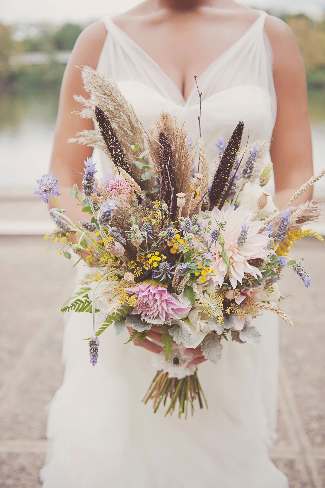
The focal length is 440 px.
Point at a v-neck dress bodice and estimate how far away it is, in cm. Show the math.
Location: (215, 83)
Endpoints: (96, 69), (275, 99)
Size in pixels = sqrt((275 - 96)**2 + (99 - 69)**2) = 181 px
Physical size ~ 35.9 cm
Distance = focal length * physical size / size in pixels = 440 * 35.9 / 181 = 87.3 cm
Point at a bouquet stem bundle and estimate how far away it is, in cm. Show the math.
Location: (175, 393)
Endpoints: (147, 390), (205, 397)
Size in pixels = sqrt((205 - 147)**2 + (397 - 390)**2) = 58 px
Physical size ~ 10.5 cm
Distance = focal length * physical size / size in pixels = 440 * 10.5 / 58 = 79.7 cm
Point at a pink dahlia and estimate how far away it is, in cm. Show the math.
Location: (232, 245)
Endpoints: (234, 207), (235, 287)
Size in pixels = sqrt((235 - 234)**2 + (287 - 207)**2) = 80 px
Physical size ~ 10.6 cm
Distance = focal length * physical size / size in pixels = 440 * 10.6 / 80 = 58.3 cm
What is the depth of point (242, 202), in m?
0.629
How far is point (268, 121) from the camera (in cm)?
86.1
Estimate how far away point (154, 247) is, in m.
0.591
